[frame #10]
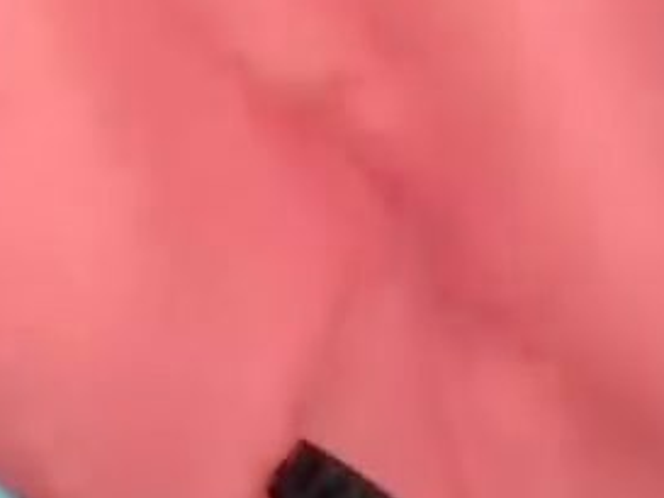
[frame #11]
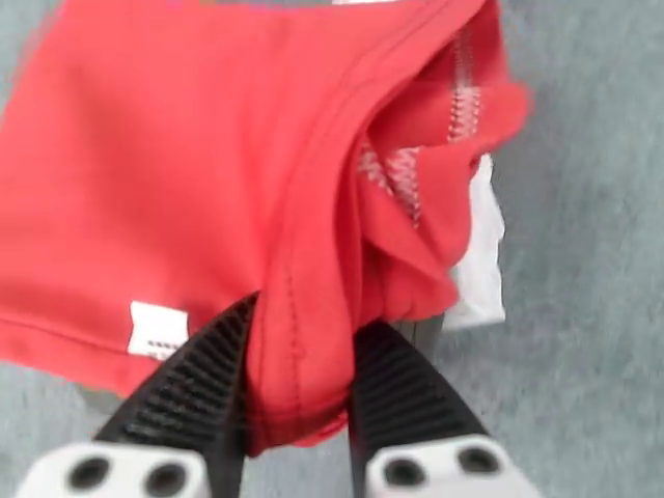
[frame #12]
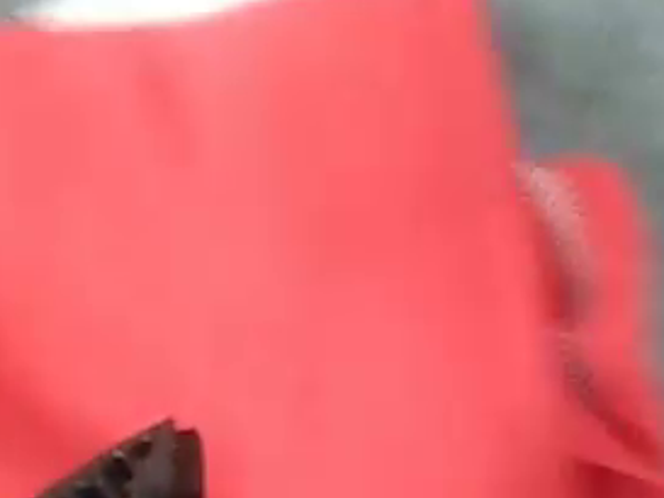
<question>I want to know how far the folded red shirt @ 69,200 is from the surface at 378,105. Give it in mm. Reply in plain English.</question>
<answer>Just about 66 millimeters.</answer>
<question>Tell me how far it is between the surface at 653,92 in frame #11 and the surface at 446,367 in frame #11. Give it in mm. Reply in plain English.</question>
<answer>That's roughly 167 millimeters.</answer>
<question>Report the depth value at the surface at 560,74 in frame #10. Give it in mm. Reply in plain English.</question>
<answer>Approximately 152 millimeters.</answer>
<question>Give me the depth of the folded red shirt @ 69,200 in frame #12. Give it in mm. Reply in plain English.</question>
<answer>Approximately 228 millimeters.</answer>
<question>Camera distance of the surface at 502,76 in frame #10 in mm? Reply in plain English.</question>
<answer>Depth: 151 millimeters.</answer>
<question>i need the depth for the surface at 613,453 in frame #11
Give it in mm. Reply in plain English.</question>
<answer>Roughly 247 millimeters from the viewpoint.</answer>
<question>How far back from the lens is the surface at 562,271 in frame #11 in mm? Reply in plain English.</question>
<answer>The depth is 236 millimeters.</answer>
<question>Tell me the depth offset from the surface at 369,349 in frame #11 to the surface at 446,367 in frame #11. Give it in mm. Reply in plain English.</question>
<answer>132 millimeters, approximately.</answer>
